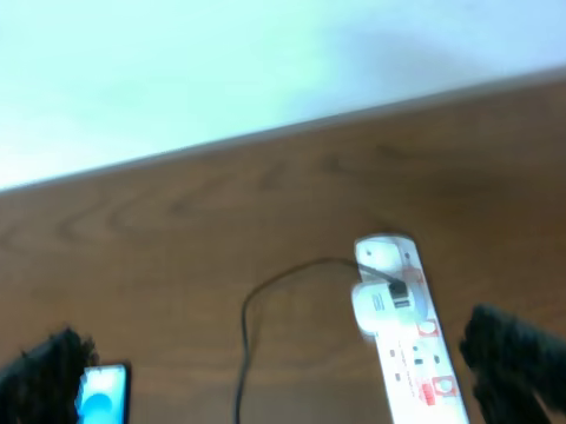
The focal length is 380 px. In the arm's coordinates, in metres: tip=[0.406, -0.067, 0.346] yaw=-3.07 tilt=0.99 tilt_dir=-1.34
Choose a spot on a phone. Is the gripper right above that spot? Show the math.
Phone: at (101, 402)
Where the gripper would land: (339, 420)
Error right in the image ≈ -0.275 m
Error up in the image ≈ 0.019 m
Image right, in the arm's axes = (cos(yaw), sin(yaw)) = (cos(-3.07), sin(-3.07)) = (-0.997, -0.072)
Image up, in the arm's axes = (-sin(yaw), cos(yaw)) = (0.072, -0.997)
Move = error right × image right + error up × image up = -0.275 × (-0.997, -0.072) + 0.019 × (0.072, -0.997) = (0.276, 0.001) m
Target = tip + move = (0.406, -0.067) + (0.276, 0.001) = (0.682, -0.066) m
Distance to move = √(0.276² + 0.001²) = 0.276 m
Lined up (within 0.02 m)? 0.276 ≥ 0.02, so no
